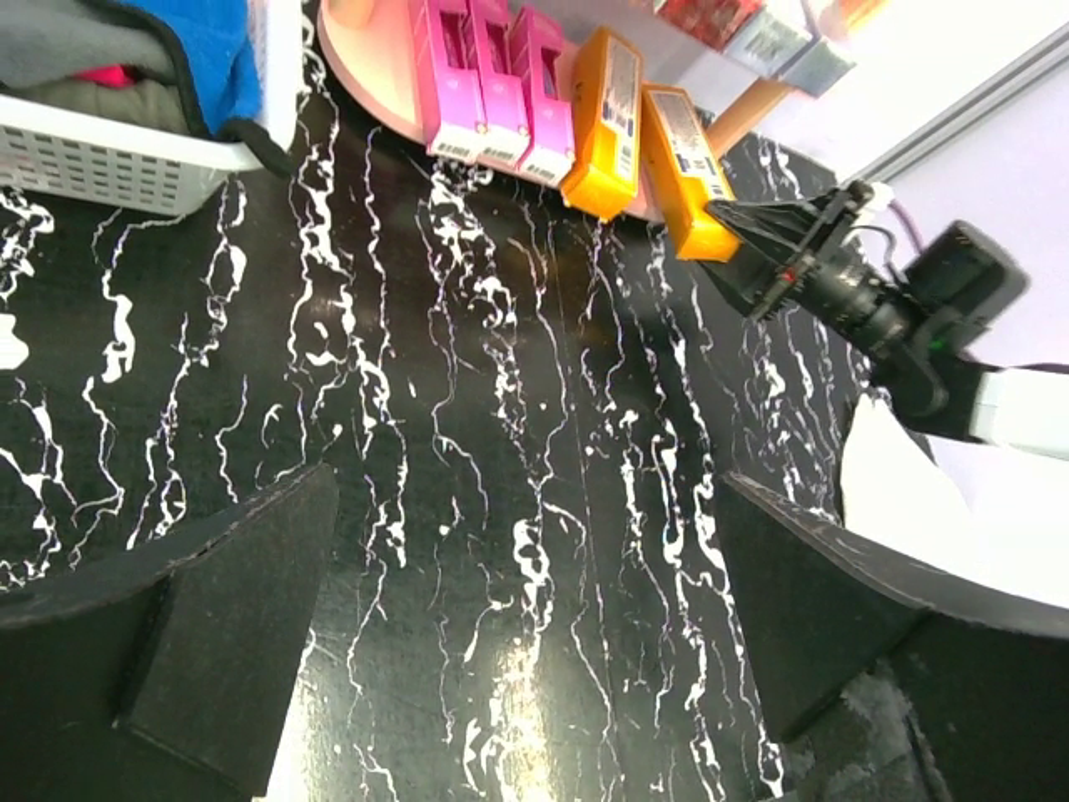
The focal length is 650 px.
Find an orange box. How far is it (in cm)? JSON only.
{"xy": [677, 157], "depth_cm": 54.2}
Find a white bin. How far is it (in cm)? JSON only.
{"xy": [57, 151], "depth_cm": 30.6}
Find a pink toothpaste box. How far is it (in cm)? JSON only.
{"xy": [506, 142], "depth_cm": 48.9}
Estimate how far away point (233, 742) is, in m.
0.099
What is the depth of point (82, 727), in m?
0.066
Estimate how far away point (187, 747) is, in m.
0.086
